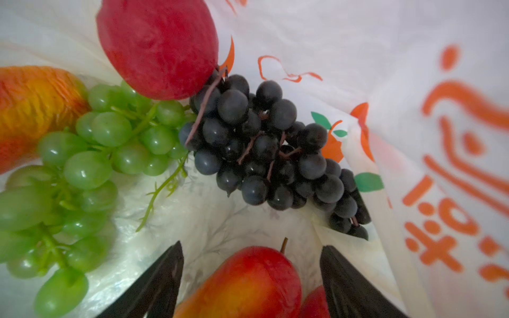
How does the arm need to move the fingertips, in the gripper frame, to reach the red-yellow fruit at (242, 283)? I need it in cm.
=> left 0.6 cm, down 1.4 cm and back 0.5 cm
tcp to the red fruit at (157, 47) along the approach axis, how far
I need it in cm.
=> 3.0 cm
you need to point at the red fruit at (157, 47) - up or down in your camera picture?
=> up
Left of the end effector or right of it, where's the red fruit at (157, 47)?
=> left
